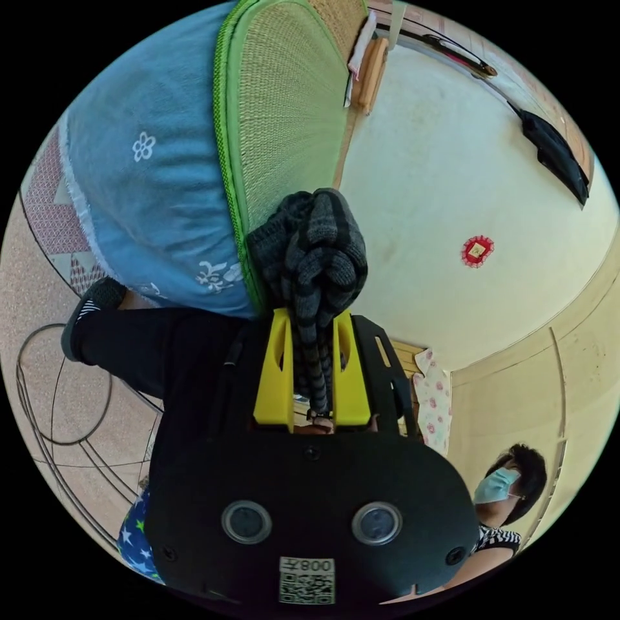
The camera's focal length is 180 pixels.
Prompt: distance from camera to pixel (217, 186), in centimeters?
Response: 17.4 cm.

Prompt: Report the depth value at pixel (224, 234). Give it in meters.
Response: 0.240 m.

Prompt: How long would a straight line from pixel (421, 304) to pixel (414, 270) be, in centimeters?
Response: 45.0 cm.

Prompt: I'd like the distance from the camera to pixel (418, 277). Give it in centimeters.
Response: 129.9 cm.

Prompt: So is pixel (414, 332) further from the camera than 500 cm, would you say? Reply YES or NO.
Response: NO.

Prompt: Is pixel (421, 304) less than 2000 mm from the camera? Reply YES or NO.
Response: YES.

